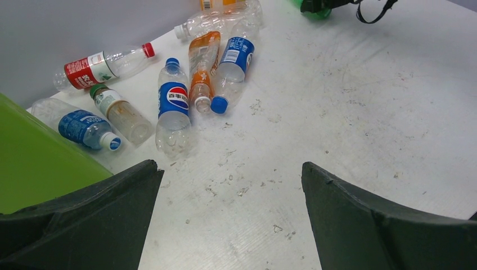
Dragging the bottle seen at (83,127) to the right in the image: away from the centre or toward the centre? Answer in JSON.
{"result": "toward the centre"}

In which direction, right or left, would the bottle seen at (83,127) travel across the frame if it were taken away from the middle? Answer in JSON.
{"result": "left"}

